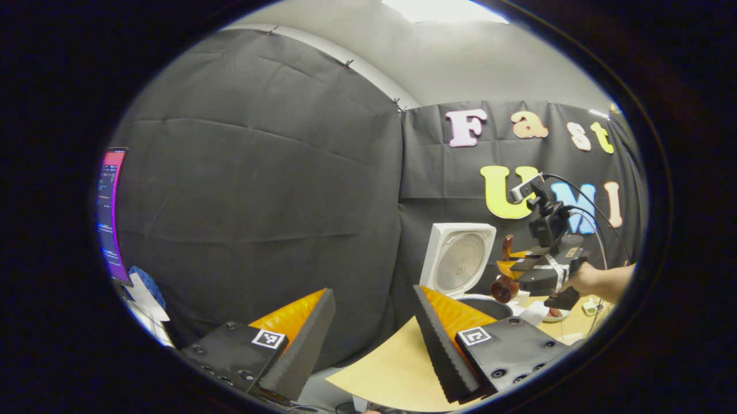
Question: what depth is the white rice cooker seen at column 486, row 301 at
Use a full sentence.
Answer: The z-distance from the camera to the white rice cooker seen at column 486, row 301 is 40.3 centimeters.

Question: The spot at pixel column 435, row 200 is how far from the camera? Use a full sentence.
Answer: The spot at pixel column 435, row 200 lies at roughly 104.7 centimeters from the camera.

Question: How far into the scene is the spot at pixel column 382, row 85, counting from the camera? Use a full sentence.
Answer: Measured from the camera, the spot at pixel column 382, row 85 is 202.4 centimeters away.

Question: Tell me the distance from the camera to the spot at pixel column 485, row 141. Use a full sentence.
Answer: Looking through the camera, the spot at pixel column 485, row 141 is about 91.1 centimeters away.

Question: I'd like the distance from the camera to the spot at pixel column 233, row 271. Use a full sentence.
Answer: The spot at pixel column 233, row 271 appears at a camera distance of 45.4 centimeters.

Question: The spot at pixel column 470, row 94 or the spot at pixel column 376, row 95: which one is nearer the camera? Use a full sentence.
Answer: The spot at pixel column 470, row 94 and the spot at pixel column 376, row 95 differ in depth, and the closer of them is the spot at pixel column 376, row 95.

